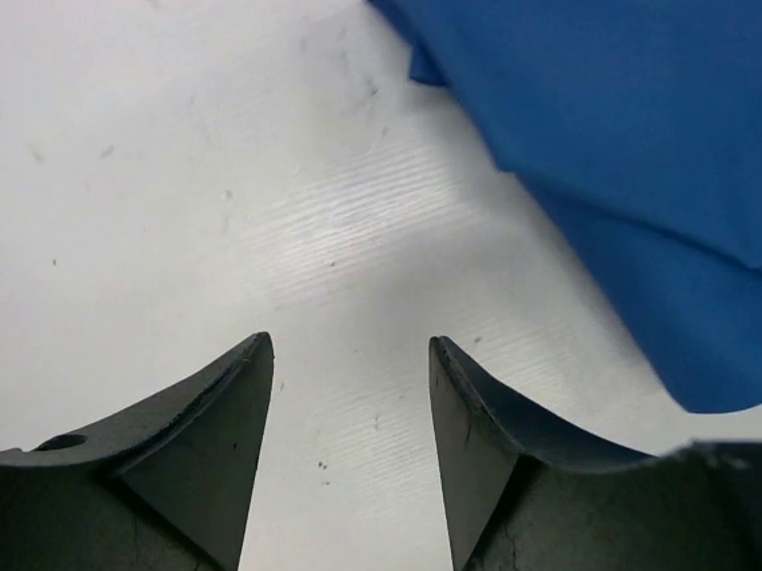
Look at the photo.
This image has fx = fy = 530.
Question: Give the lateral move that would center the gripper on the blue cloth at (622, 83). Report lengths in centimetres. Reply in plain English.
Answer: Taken left-right from the claw, the blue cloth is located 10.1 centimeters to the right.

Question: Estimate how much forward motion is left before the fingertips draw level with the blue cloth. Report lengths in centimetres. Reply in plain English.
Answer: Along the gripper's pointing direction, the blue cloth lies ahead of the fingertips by 10.8 centimeters.

